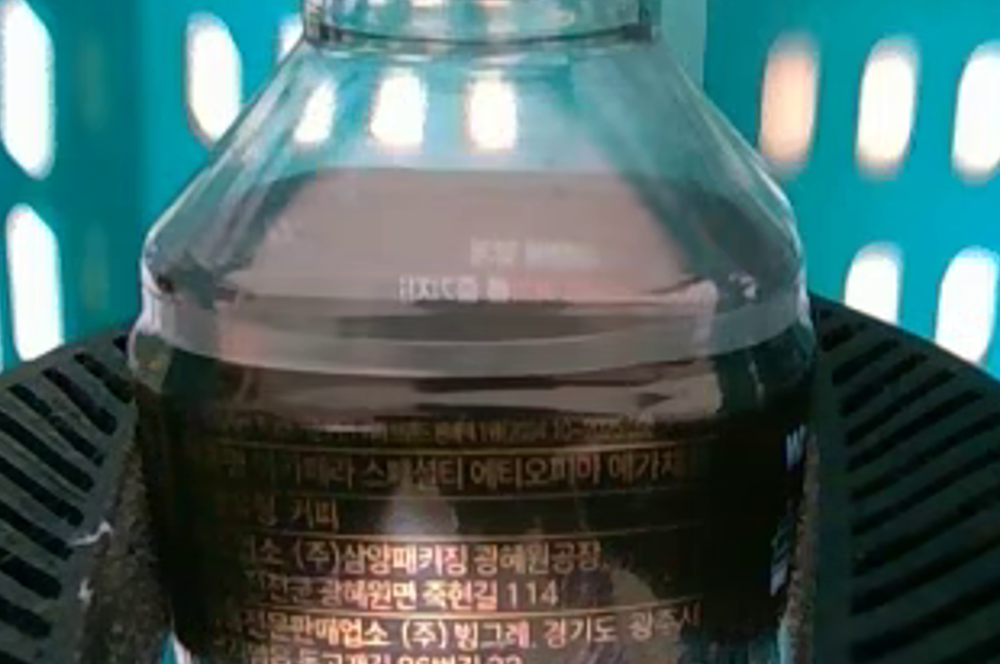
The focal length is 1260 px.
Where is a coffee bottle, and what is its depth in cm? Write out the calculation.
Position in the image: (482, 559)
Endpoints: (146, 435), (811, 435)
Apparent size = 811 − 146 = 665 px
Physical size ≈ 5.7 cm
Distance = focal length × physical size / apparent size = 1260 × 5.7 / 665 = 10.8 cm
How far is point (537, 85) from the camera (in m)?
0.10
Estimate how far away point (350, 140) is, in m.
0.10
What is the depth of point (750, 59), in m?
0.24
